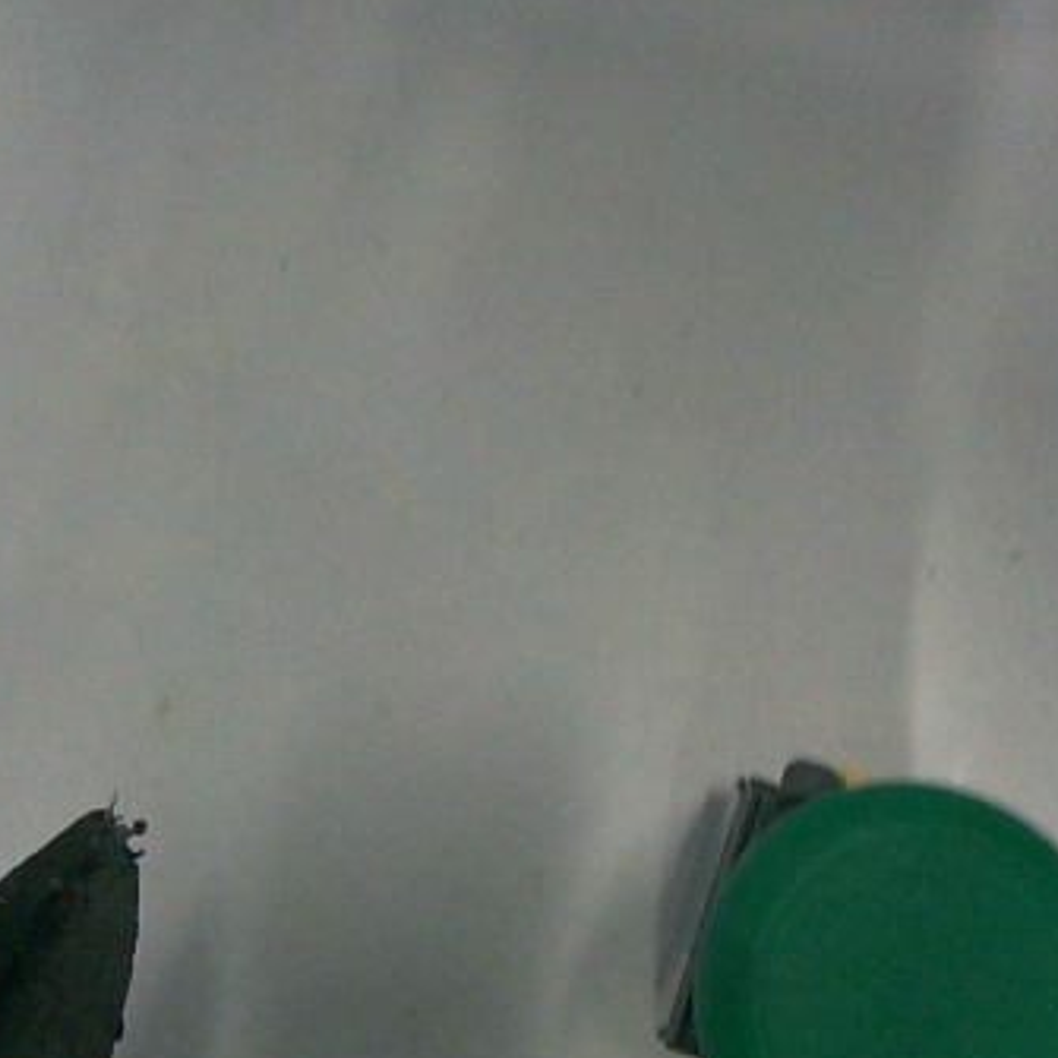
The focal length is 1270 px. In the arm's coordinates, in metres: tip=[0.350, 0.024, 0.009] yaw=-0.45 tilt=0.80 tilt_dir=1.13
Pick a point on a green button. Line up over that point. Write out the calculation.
Green button: pixel (914, 1005)
Going straight down, the gripper lands at: (605, 892)
Gap right in the image: about 0.022 m
Gap up in the image: about -0.011 m
Image right, in the arm's axes = (cos(yaw), sin(yaw)) = (cos(-0.45), sin(-0.45)) = (0.900, -0.435)
Image up, in the arm's axes = (-sin(yaw), cos(yaw)) = (0.435, 0.900)
Move = gap right * image right + gap up * image up = 0.022 * (0.900, -0.435) + (-0.011) * (0.435, 0.900) = (0.015, -0.019) m
Goal = tip + move = (0.350, 0.024) + (0.015, -0.019) = (0.365, 0.005) m
Distance to move = sqrt(0.015^2 + (-0.019)^2) = 0.024 m
Lined up before moving (within 0.02 m)? 0.024 >= 0.02, so no
